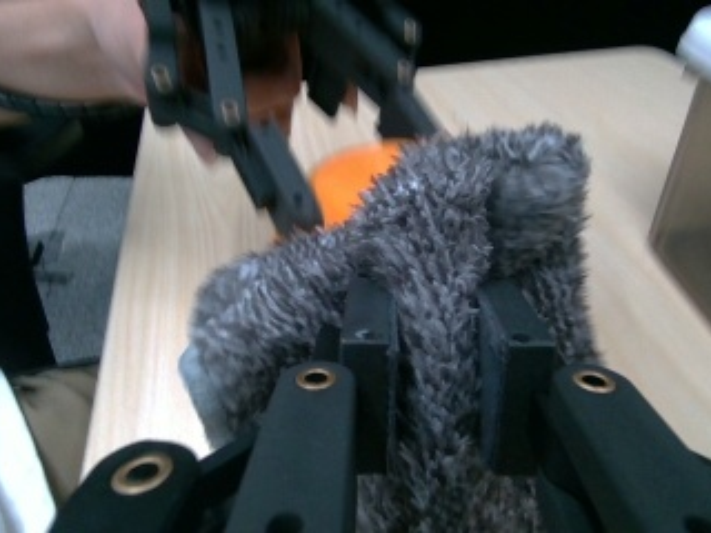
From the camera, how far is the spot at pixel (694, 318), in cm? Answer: 26.5
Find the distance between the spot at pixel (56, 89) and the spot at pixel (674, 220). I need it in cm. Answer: 38.4
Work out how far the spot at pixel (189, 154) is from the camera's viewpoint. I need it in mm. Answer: 422
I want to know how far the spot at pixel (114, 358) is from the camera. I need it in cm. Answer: 26.2
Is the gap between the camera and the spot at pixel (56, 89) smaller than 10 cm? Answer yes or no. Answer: no
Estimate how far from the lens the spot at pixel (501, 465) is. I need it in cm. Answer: 7.3
